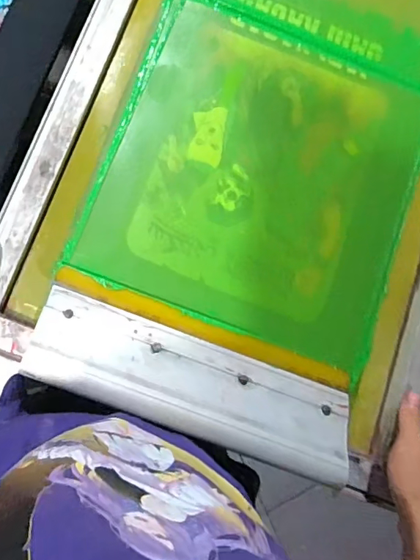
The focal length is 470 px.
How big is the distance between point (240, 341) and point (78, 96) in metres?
0.339

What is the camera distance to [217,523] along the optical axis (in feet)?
1.114

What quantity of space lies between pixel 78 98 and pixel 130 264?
0.661ft

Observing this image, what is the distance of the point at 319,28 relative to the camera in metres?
0.627

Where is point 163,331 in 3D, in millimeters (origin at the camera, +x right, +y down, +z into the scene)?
(-57, 53, 520)

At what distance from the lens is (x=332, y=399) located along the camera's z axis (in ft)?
1.860

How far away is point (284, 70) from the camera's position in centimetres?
60.4

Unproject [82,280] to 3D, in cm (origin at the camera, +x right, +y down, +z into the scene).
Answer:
(-14.7, -0.1, 51.3)

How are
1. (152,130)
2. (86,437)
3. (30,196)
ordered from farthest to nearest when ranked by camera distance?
(152,130), (30,196), (86,437)

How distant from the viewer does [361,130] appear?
63.2 cm

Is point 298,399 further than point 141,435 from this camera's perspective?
Yes

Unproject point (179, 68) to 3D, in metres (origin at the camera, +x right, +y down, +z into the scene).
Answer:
(-0.041, -0.265, 0.568)

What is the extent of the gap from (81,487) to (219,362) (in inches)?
9.90

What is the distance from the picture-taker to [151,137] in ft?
1.812

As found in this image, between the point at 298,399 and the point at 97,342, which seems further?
the point at 298,399

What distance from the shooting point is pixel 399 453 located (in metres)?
0.535

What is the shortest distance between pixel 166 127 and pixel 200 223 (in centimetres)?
12.4

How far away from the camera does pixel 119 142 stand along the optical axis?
54.0 cm

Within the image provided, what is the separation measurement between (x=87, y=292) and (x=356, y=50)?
0.470 meters

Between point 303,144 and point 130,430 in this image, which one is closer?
point 130,430

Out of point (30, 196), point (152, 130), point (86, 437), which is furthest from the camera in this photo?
point (152, 130)

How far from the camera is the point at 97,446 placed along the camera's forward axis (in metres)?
0.380

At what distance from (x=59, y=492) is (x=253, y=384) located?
0.937 ft
